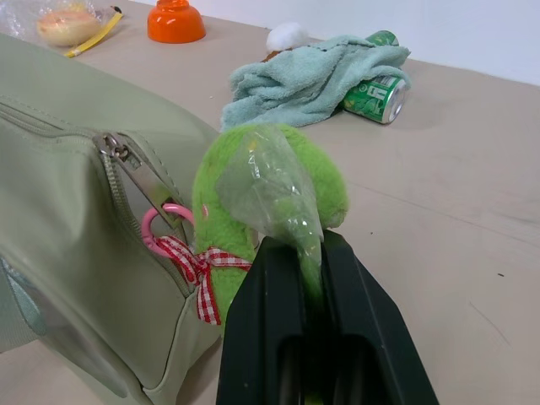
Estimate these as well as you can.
1. whats closer to the camera the spot at (181, 345) or the spot at (310, 243)
The spot at (310, 243), by the look of it.
2. Need depth of the spot at (253, 159) from the camera.
It's 3.1 inches away.
3. Of the spot at (318, 267) and the spot at (390, 60), which one is farther from the camera?
The spot at (390, 60) is the more distant one.
4. What's the distance to the spot at (499, 237) from the camera position?
Depth: 11.6 inches.
